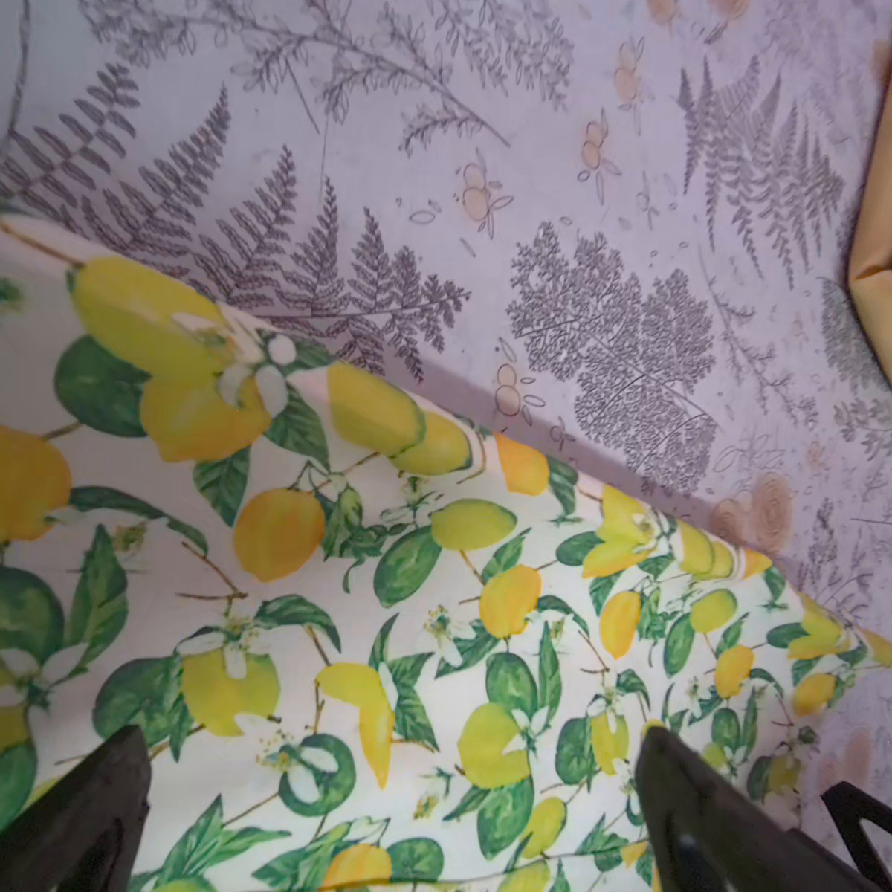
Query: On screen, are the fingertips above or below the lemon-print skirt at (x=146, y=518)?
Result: Below
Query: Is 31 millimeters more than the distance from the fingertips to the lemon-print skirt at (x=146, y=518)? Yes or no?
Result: No
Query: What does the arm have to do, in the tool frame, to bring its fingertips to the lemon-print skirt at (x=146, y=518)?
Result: Left by 52 millimeters, then up by 32 millimeters, then forward by 25 millimeters
